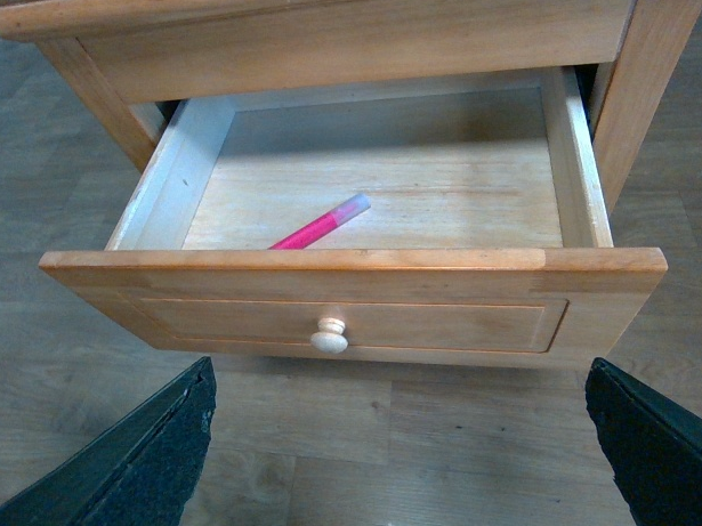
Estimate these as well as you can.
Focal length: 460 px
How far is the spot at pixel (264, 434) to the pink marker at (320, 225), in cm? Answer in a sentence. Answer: The actual distance between the spot at pixel (264, 434) and the pink marker at (320, 225) is close to 36.1cm.
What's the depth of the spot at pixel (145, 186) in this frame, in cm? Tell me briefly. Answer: The depth of the spot at pixel (145, 186) is 36.9cm.
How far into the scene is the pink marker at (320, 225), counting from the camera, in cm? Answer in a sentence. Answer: From the lens, the pink marker at (320, 225) is about 39.3cm away.
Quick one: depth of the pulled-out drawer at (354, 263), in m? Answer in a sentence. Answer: In this image, the depth of the pulled-out drawer at (354, 263) is roughly 0.246m.
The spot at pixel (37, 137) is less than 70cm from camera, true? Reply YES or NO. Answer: NO
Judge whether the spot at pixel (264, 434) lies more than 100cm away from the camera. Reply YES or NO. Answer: NO
